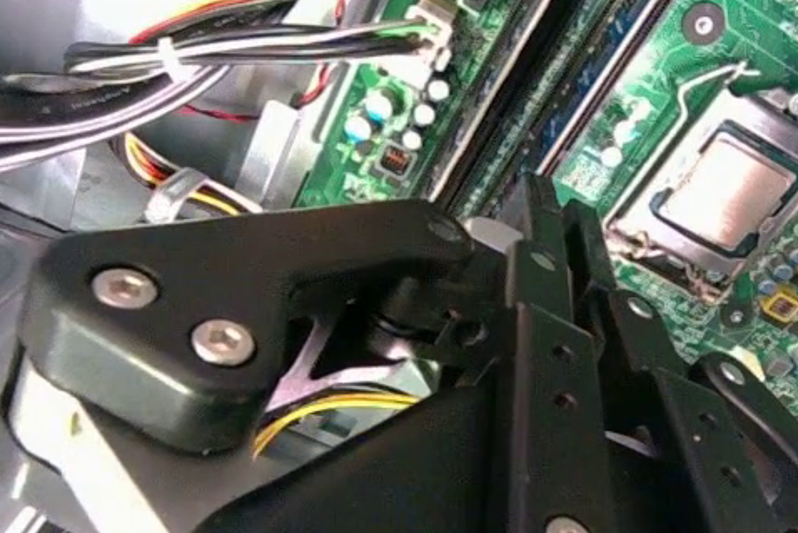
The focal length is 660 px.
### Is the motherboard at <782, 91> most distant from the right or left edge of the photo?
left

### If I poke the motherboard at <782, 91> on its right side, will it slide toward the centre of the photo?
yes

